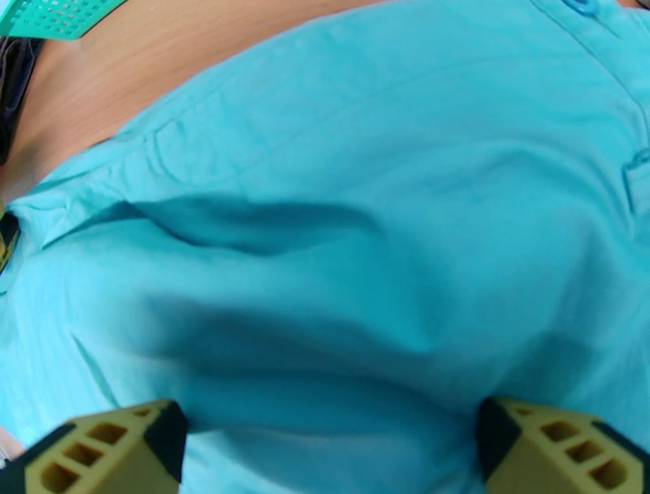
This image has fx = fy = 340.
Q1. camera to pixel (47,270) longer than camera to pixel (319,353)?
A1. yes

